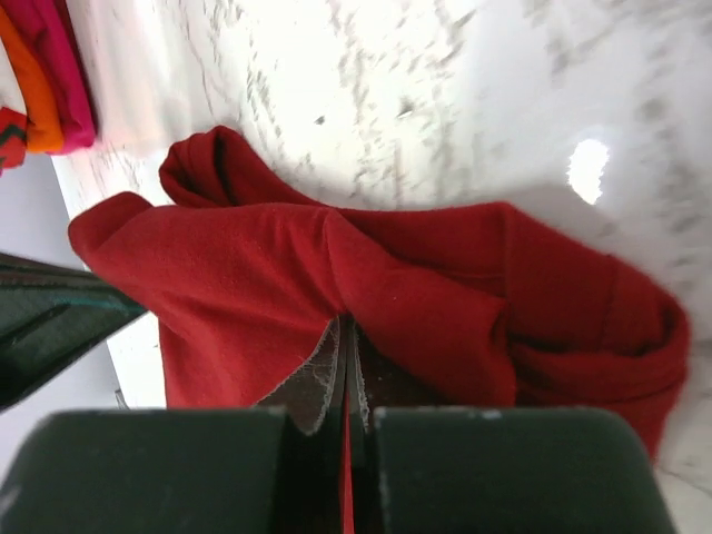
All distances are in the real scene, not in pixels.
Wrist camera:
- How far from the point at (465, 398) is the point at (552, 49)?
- roughly 7.8 centimeters
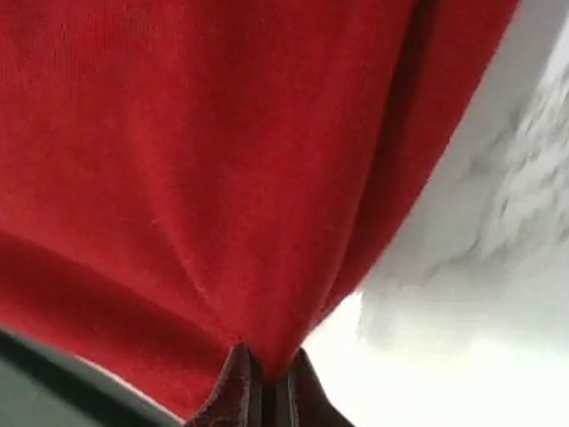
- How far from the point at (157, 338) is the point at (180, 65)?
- roughly 6.8 centimeters
